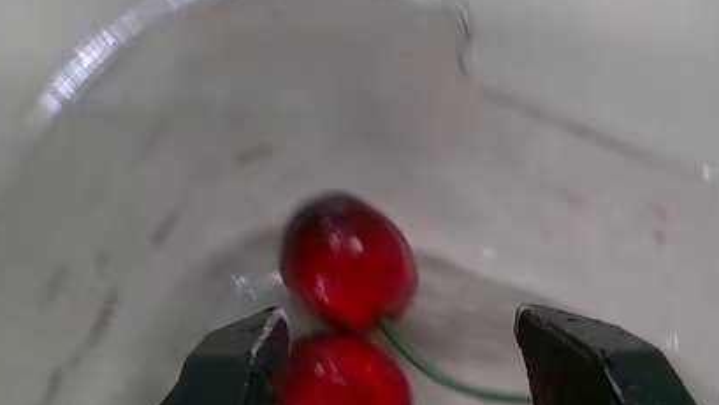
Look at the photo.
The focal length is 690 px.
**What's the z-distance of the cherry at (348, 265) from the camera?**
5.8 inches.

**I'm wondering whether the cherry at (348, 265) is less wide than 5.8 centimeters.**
Yes.

